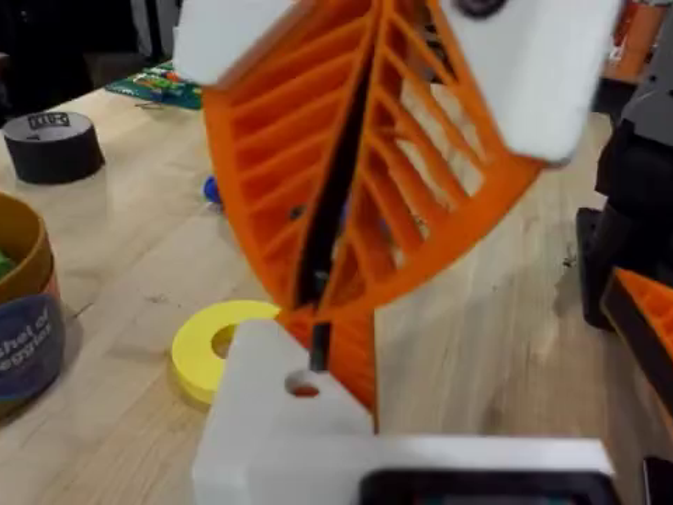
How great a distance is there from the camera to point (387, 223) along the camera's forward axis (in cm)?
12.8

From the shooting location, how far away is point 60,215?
20.32 inches

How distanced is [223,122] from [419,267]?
0.067 meters

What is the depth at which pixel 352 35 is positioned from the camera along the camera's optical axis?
0.421ft

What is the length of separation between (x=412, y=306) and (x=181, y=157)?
0.361m

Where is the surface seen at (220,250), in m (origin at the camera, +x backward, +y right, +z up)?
(-0.479, -0.106, 0.002)

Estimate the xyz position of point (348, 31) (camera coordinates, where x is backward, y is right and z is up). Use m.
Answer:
(-0.128, 0.003, 0.055)

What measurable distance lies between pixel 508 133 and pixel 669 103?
1.071 feet

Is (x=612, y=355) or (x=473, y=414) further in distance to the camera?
(x=612, y=355)

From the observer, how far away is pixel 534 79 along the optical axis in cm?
10.5

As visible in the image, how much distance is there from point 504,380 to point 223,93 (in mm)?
300

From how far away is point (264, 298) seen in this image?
42.7cm

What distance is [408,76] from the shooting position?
12.3cm

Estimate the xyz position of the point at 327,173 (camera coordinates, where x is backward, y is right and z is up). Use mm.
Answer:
(-135, -2, 21)

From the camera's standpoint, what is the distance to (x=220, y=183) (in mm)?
148

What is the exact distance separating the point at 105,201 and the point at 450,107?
0.540m

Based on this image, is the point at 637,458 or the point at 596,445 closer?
the point at 596,445

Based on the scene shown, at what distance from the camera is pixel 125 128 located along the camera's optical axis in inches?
27.40

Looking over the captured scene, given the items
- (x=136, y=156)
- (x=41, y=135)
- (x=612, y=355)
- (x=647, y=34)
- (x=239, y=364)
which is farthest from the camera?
(x=647, y=34)

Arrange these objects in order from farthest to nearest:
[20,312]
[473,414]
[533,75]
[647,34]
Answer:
1. [647,34]
2. [473,414]
3. [20,312]
4. [533,75]

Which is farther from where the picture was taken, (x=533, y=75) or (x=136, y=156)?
(x=136, y=156)

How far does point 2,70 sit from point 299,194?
1.396m

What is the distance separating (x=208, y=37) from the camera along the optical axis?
0.448 feet
